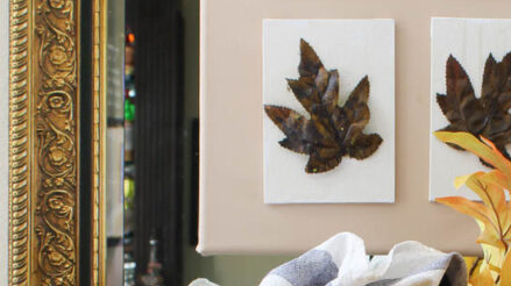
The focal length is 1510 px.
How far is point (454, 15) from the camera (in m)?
1.259
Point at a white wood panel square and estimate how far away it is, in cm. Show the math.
Pixel: (352, 65)
Opposite edges: (328, 200), (333, 19)
Size in the image = √((333 - 328)² + (200 - 19)²) = 181 px
True size ≈ 15.1 cm
Distance = focal length × true size / size in the image = 1510 × 15.1 / 181 = 126.0 cm
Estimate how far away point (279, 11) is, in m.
1.255
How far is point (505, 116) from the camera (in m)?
1.262
